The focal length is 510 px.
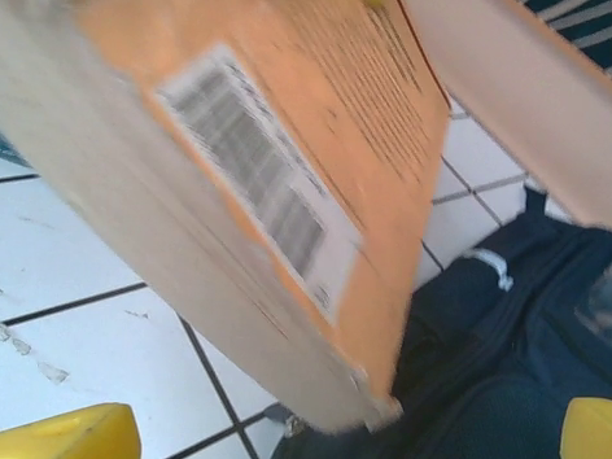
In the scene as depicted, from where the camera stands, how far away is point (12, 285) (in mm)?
280

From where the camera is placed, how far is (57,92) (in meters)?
0.086

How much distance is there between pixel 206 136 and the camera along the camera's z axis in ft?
0.316

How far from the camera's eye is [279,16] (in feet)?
0.433

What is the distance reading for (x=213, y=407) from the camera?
0.881 feet

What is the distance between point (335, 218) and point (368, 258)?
0.59 inches

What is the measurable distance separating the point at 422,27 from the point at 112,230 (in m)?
0.627

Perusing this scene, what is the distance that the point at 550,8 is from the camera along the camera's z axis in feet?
1.685

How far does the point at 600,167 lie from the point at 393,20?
0.399 m

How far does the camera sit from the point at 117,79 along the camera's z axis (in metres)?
0.083

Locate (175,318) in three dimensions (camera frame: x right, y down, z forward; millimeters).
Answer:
(-74, 51, 297)

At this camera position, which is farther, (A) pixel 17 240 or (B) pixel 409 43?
(A) pixel 17 240

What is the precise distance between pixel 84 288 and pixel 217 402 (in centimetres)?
9.8

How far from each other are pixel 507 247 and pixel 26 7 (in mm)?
340

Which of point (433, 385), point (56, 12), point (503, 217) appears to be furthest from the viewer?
point (503, 217)

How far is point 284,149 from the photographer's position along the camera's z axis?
0.382 feet

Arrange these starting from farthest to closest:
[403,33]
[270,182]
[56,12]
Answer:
1. [403,33]
2. [270,182]
3. [56,12]

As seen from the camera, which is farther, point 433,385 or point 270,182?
point 433,385

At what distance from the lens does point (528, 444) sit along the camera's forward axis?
0.234 m

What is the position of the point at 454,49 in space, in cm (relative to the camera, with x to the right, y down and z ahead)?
(18.0, -21.7, 61.3)

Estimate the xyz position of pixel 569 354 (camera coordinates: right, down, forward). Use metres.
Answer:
(0.159, 0.075, 0.296)

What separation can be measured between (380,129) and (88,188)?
0.308 feet

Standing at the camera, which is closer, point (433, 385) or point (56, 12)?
point (56, 12)
